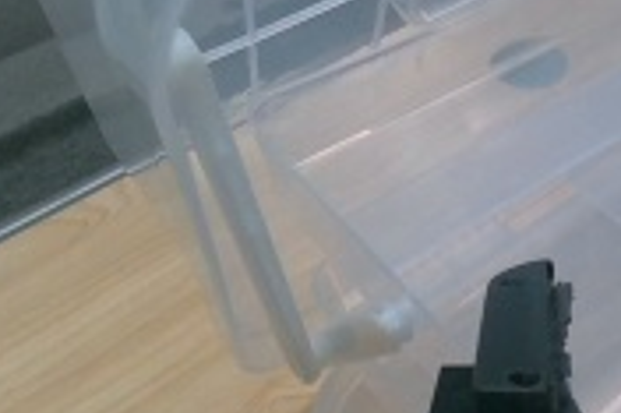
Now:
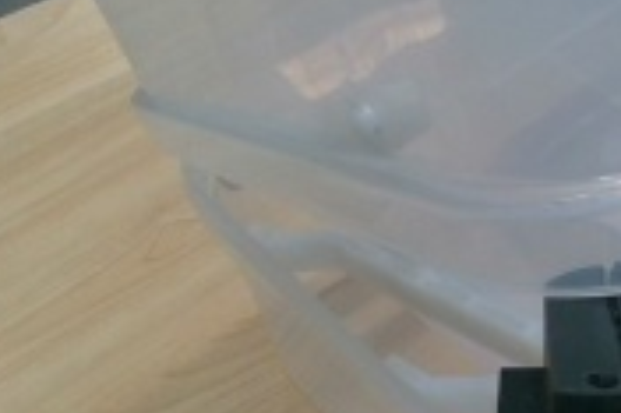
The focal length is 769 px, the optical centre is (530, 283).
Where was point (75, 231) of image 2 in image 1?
[194, 406]
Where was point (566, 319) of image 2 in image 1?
on the gripper
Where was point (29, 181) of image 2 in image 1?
[153, 351]
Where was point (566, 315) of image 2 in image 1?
on the gripper
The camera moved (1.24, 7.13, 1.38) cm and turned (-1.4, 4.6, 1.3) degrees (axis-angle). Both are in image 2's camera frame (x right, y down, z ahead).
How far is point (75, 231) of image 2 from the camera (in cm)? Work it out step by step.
Same point in image 1: (194, 406)
Lens distortion: small
With the camera's turn undone = (194, 406) rotated by (1.4, -4.6, -1.3) degrees = (122, 400)
Disparity in y = 400 - 231 = 169 px
Pixels from centre = 400 - 283 = 117 px
Depth = (focal length * move down - pixels from centre * move ahead) / disparity = (769 * 7.13 - 117 * 1.38) / 169 = (5482.97 - 161.46) / 169 = 5321.51 / 169 = 31.5 cm
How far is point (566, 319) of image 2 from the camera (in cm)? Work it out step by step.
Same point in image 1: it moves with the camera, so can't triangulate
Depth by eye: about 9.8 cm
